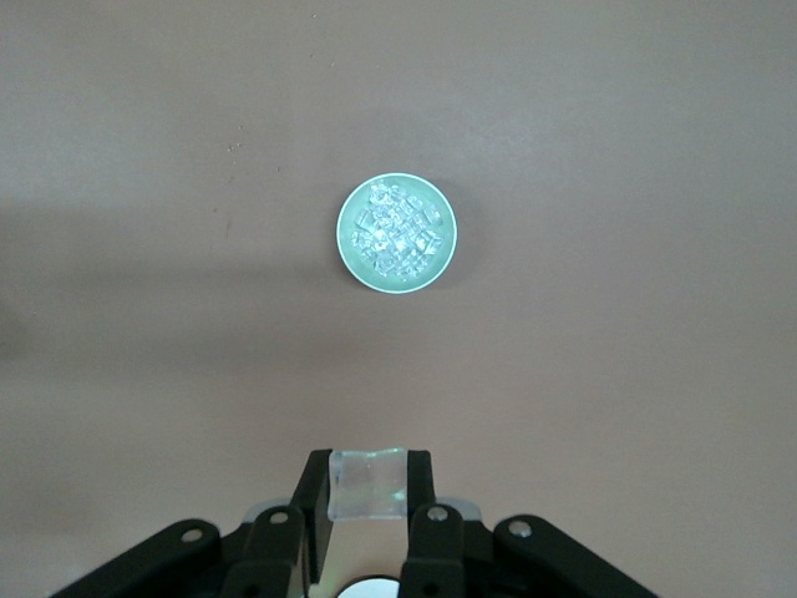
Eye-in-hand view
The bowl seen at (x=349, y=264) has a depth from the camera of 55.0cm.
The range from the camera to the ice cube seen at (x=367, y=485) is 14.7cm.
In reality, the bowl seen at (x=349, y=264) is 13.6cm wide.
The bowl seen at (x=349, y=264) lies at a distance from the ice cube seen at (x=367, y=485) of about 41.7cm.
